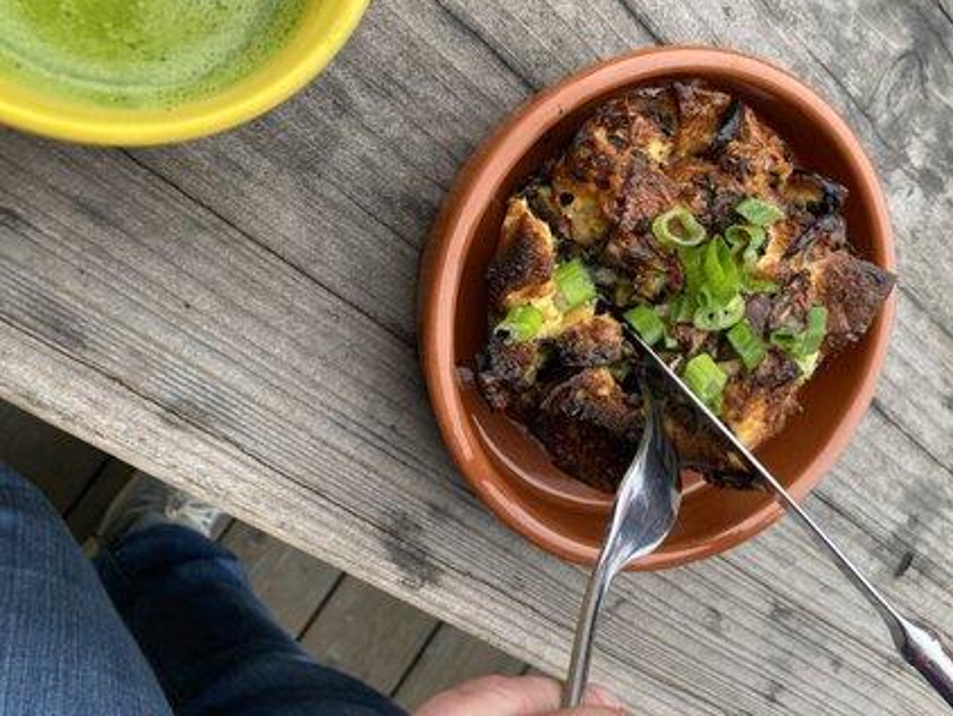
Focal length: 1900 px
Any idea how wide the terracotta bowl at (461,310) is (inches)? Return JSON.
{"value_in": 6.2}
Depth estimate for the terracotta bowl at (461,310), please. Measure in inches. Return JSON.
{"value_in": 22.0}
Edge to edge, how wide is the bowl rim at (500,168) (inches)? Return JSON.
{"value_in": 5.9}
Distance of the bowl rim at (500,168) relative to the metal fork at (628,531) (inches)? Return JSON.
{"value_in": 4.6}
